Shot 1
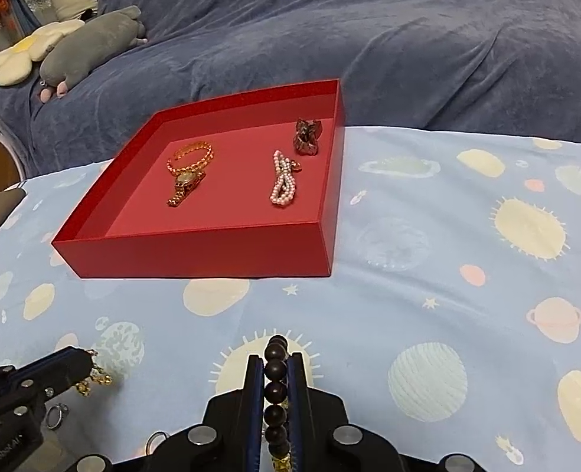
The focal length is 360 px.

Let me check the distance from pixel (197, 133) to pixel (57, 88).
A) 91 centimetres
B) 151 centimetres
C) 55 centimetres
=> A
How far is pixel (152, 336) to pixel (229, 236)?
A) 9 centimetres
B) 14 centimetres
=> A
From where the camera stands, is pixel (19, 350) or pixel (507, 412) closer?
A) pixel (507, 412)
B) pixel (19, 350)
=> A
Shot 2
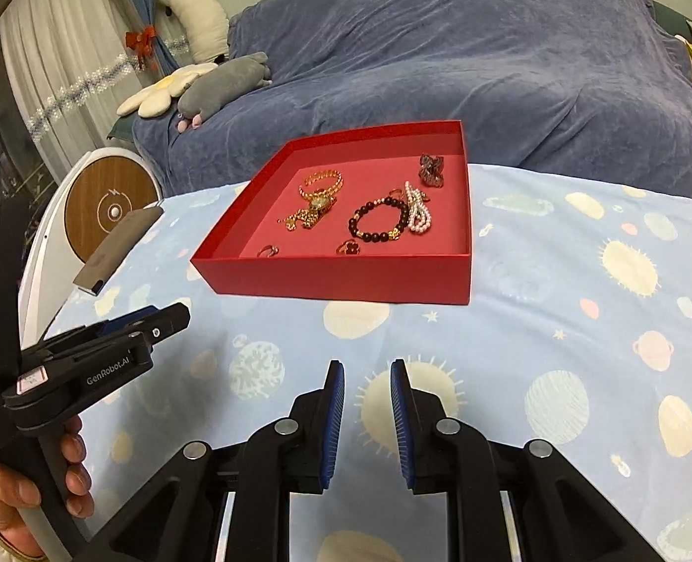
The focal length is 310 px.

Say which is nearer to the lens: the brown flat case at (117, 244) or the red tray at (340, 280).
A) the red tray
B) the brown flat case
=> A
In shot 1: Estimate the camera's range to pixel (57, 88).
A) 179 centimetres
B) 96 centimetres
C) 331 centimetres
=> B
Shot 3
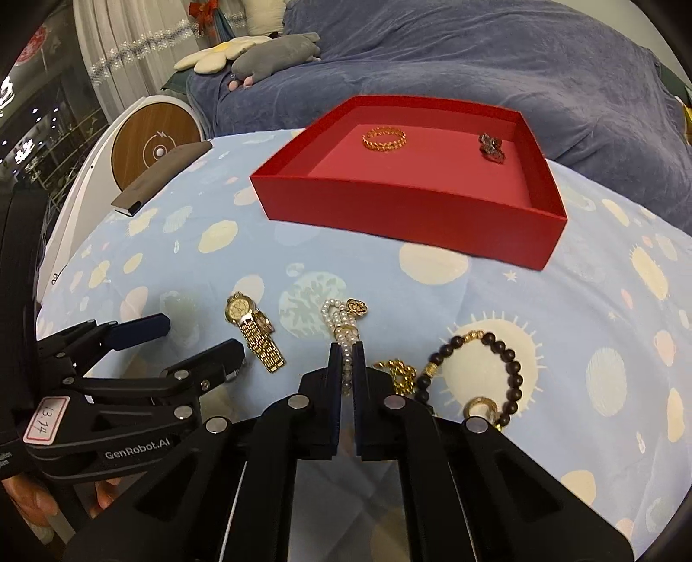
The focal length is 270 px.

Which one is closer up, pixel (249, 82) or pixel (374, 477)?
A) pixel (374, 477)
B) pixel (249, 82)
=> A
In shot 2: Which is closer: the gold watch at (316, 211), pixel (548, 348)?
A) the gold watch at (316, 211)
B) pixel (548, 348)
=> B
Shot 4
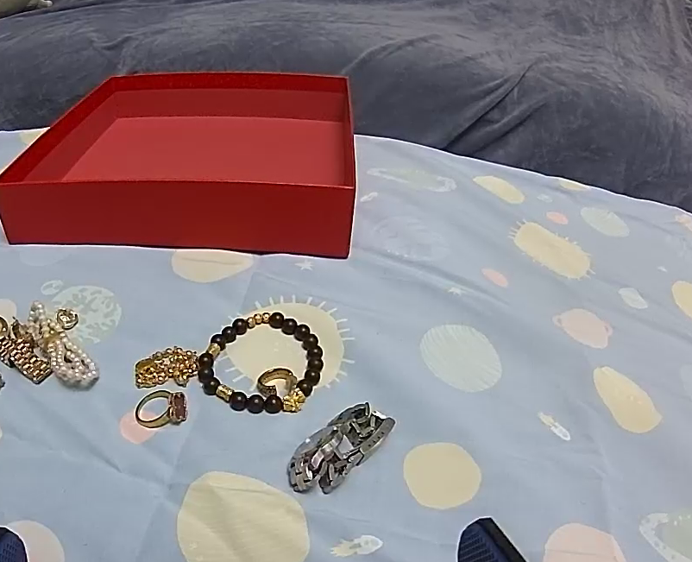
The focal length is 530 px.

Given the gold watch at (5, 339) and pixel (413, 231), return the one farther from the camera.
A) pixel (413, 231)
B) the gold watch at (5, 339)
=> A
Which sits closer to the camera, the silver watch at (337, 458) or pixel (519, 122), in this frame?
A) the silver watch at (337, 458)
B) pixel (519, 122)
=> A
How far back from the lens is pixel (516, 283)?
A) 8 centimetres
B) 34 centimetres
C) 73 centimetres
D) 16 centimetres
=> B
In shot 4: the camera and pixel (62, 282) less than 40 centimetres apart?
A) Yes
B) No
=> A
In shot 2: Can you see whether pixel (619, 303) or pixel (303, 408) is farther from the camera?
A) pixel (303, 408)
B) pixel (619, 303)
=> B
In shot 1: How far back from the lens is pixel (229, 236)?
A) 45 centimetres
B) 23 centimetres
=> B
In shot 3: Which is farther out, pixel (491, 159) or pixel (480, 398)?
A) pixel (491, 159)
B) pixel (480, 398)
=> A
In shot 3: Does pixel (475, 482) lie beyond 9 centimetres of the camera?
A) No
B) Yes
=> A
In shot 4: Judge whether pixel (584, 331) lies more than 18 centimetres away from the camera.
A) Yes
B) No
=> A
